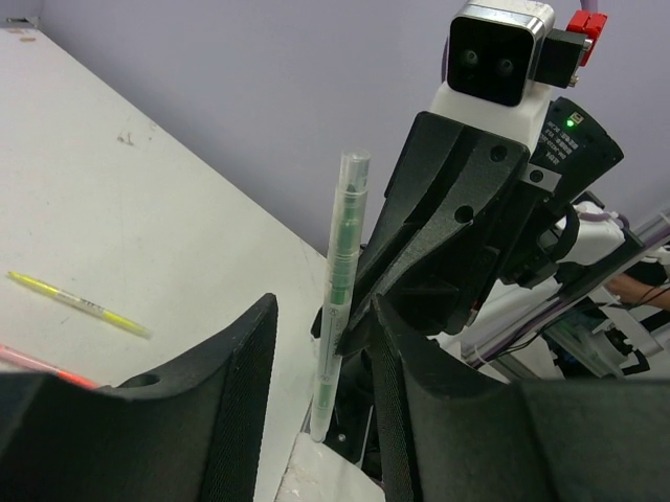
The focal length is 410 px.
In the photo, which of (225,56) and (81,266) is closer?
(81,266)

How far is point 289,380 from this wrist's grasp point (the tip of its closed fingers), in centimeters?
40.1

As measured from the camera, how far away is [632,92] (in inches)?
22.51

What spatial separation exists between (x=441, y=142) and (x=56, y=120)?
0.601 m

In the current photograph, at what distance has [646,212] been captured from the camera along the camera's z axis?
638 millimetres

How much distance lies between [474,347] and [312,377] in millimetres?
408

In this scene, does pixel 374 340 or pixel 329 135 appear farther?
pixel 329 135

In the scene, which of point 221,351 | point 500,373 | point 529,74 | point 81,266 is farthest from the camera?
point 500,373

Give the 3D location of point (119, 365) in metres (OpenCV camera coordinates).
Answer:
(-0.220, 0.110, 0.401)

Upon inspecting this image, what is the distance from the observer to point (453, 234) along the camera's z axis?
0.176 m

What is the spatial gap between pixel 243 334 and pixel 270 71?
669 millimetres

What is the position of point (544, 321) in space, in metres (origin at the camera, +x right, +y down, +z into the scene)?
(0.370, 0.123, 0.738)

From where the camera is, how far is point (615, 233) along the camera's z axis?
17.67 inches

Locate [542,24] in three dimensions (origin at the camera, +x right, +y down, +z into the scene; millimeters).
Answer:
(87, -99, 174)

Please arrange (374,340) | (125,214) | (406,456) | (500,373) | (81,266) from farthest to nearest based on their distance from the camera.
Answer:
1. (500,373)
2. (125,214)
3. (81,266)
4. (374,340)
5. (406,456)

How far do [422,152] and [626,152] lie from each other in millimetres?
575

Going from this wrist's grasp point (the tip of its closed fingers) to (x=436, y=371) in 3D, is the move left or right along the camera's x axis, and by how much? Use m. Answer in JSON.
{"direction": "right", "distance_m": 0.027}

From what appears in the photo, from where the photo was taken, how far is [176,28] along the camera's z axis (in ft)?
2.240

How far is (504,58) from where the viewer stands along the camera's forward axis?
0.185 m

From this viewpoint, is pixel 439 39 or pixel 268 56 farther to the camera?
pixel 268 56

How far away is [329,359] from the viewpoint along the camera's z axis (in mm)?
160

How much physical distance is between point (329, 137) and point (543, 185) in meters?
0.560

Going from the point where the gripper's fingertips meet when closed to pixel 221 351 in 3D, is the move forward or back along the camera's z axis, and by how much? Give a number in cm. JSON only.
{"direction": "back", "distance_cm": 5.6}

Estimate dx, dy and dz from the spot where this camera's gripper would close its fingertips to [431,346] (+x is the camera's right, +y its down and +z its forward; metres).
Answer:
(0.029, -0.003, -0.052)

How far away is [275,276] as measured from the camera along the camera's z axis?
641 mm

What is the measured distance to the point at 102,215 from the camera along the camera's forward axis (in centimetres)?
51.0

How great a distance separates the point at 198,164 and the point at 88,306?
366 millimetres
